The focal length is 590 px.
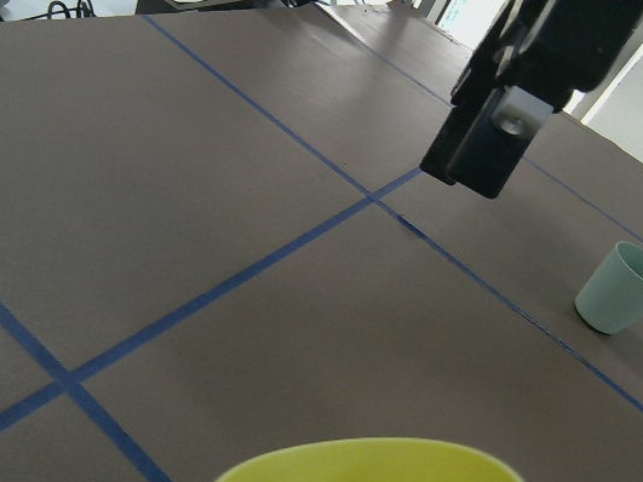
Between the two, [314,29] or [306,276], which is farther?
[314,29]

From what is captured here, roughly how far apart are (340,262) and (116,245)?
0.195 metres

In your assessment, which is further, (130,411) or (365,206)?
(365,206)

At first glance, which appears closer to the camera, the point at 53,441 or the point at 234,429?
the point at 53,441

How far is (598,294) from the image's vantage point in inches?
23.89

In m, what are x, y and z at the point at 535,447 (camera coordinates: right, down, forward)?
(0.172, 0.166, 0.461)

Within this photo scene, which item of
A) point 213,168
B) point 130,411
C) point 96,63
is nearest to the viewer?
point 130,411

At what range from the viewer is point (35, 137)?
545 mm

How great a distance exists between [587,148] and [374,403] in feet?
2.581

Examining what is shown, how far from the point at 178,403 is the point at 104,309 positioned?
9.1cm

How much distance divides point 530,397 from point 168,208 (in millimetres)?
358

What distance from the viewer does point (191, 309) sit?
45.5 centimetres

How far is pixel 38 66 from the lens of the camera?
0.631 metres

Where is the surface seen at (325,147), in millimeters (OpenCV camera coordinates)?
(5, -112, 710)

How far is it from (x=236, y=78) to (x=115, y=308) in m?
0.416

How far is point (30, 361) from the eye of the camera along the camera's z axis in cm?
38.1

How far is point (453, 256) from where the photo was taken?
2.067 feet

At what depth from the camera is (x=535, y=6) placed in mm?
279

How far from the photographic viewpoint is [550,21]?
0.239 metres

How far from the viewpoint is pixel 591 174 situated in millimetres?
940

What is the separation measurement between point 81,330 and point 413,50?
85.6cm

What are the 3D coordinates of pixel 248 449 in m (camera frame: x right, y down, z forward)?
(-0.046, 0.134, 0.382)

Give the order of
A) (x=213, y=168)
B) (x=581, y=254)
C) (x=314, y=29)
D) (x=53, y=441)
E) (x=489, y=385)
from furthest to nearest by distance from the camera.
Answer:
(x=314, y=29) > (x=581, y=254) > (x=213, y=168) > (x=489, y=385) > (x=53, y=441)
